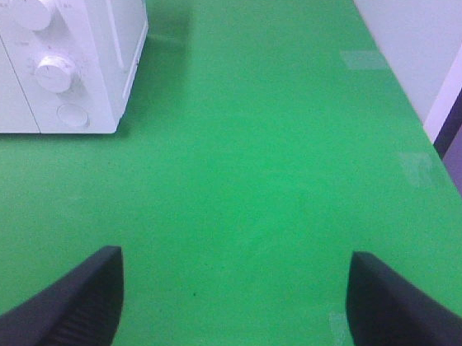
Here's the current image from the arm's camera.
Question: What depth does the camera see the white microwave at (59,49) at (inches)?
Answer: 16.9

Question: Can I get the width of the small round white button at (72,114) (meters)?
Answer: 0.034

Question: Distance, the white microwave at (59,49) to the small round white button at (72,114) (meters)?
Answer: 0.086

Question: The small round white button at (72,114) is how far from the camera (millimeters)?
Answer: 489

